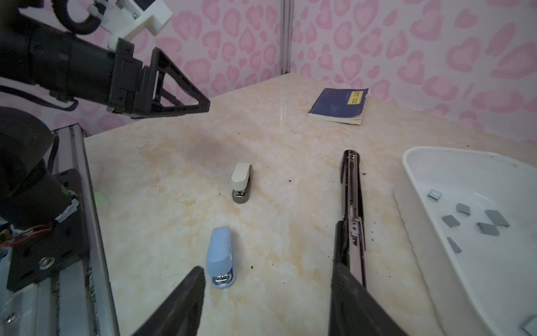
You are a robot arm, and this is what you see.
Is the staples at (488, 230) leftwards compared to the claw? No.
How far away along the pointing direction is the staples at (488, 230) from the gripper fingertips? 12.0 centimeters.
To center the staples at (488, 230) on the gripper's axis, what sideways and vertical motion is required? Right: 29.2 centimeters; down: 9.0 centimeters.
